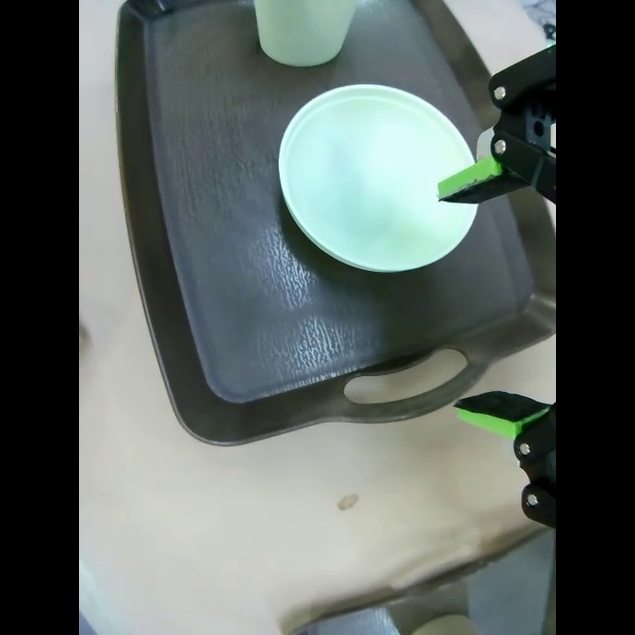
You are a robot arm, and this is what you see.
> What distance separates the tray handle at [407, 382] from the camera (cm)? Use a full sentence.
The distance from the camera to the tray handle at [407, 382] is 23.5 cm.
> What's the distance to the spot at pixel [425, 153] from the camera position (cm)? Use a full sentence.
Along the camera's viewing axis, the spot at pixel [425, 153] is 21.5 cm out.
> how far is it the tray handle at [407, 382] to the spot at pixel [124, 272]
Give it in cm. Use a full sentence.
The distance separating the tray handle at [407, 382] and the spot at pixel [124, 272] is roughly 20.8 cm.
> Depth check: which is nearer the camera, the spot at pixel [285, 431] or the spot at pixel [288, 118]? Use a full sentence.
The spot at pixel [285, 431] and the spot at pixel [288, 118] differ in depth, and the closer of them is the spot at pixel [285, 431].
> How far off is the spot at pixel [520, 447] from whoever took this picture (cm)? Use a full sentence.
The distance from the camera to the spot at pixel [520, 447] is 9.0 cm.
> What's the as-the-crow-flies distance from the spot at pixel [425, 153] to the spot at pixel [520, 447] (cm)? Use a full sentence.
The spot at pixel [425, 153] and the spot at pixel [520, 447] sit about 19.5 cm from each other.
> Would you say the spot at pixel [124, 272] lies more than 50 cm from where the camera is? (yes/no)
no
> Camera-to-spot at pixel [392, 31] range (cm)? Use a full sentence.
Along the camera's viewing axis, the spot at pixel [392, 31] is 25.9 cm out.
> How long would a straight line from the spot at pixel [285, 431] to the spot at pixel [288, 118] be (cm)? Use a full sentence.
The vector from the spot at pixel [285, 431] to the spot at pixel [288, 118] has a length of 22.2 cm.
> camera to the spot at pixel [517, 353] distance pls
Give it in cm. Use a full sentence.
From where the picture was taken, the spot at pixel [517, 353] is about 25.0 cm away.
